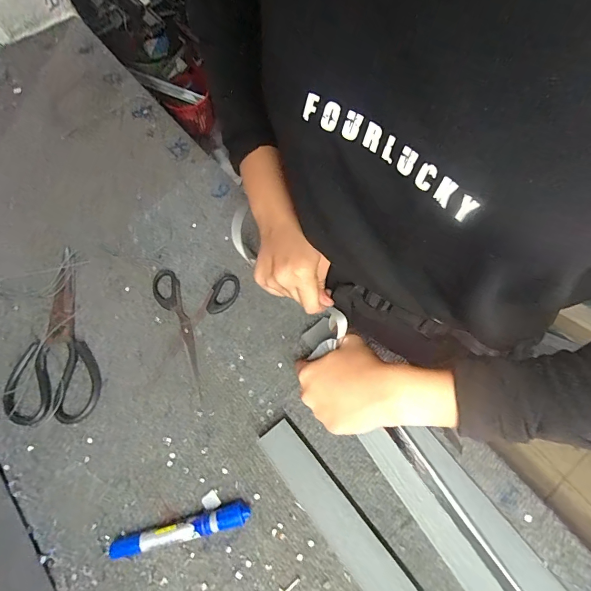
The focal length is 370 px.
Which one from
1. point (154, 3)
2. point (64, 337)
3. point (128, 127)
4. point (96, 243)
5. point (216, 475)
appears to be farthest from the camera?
point (154, 3)

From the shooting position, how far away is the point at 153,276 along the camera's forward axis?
1.596 feet

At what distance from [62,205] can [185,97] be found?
1337mm

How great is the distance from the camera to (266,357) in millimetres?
442

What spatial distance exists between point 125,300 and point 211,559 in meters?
0.308

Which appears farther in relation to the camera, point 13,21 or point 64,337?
point 13,21

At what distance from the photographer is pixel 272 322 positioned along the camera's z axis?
0.458m

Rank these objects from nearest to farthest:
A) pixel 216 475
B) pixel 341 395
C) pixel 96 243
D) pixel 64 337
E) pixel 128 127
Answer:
pixel 341 395 < pixel 216 475 < pixel 64 337 < pixel 96 243 < pixel 128 127

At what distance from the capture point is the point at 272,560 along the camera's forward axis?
36.4 centimetres

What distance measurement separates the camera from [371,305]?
0.387m

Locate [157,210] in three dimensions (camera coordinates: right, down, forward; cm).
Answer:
(-19.5, -12.0, 52.6)

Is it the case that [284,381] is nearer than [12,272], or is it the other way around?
[284,381]

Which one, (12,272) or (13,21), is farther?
(13,21)

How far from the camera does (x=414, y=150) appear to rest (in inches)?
8.08

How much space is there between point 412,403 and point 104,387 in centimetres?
33.9

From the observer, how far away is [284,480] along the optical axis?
38.7cm

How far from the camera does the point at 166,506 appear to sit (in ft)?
1.259

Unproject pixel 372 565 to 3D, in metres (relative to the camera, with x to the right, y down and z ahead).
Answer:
(0.073, 0.257, 0.354)

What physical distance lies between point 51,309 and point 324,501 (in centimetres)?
39.5

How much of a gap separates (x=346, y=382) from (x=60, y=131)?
1.971ft

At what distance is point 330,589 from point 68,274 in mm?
465

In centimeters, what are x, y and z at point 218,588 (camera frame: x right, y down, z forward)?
(-7.4, 28.1, 35.7)

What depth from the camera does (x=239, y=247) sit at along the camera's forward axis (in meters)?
0.412
